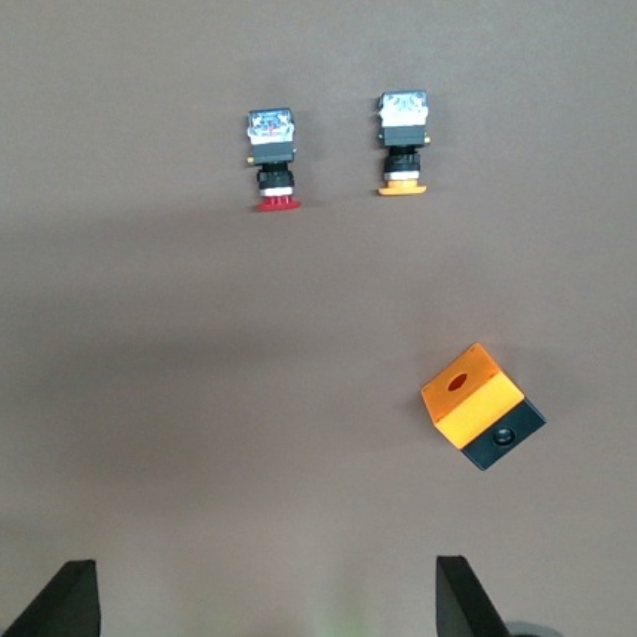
[request] In pixel coordinates where y counts downward from the top row, which of the orange block at pixel <478, 404> or the yellow-capped button at pixel <403, 141> has the smaller y value?
[reply] the yellow-capped button
[request] If the orange block at pixel <478, 404> stays put and the red-capped button at pixel <272, 152> is nudged sideways toward it, is the red-capped button at pixel <272, 152> nudged right or left?
[reply] right
[request] For a person facing the camera, which one is on their left, the orange block at pixel <478, 404> or the red-capped button at pixel <272, 152>?
[reply] the orange block
